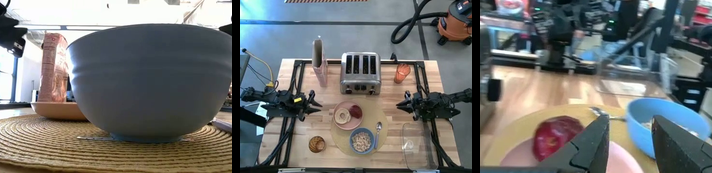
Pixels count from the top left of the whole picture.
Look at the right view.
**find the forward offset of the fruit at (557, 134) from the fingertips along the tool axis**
Roughly 15.2 centimeters.

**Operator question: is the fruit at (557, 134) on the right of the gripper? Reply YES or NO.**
NO

